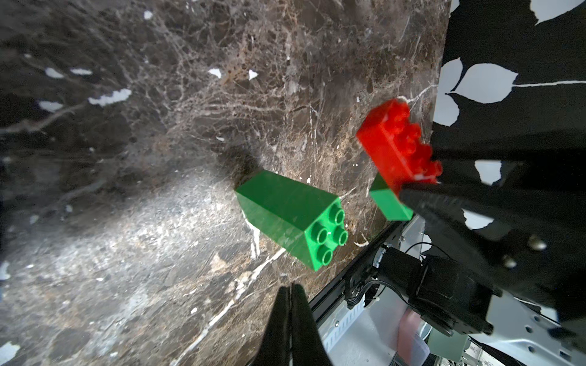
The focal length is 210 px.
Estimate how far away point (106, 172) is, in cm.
10.9
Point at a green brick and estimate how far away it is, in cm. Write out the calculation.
Location: (388, 203)
Opposite edges: (372, 184), (404, 220)
Span in pixels = √((404 - 372)² + (220 - 184)²) = 48 px
Real span ≈ 3.4 cm
Depth = focal length · real span / span in pixels = 210 · 3.4 / 48 = 14.9 cm
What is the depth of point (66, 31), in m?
0.090
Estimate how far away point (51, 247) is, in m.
0.100
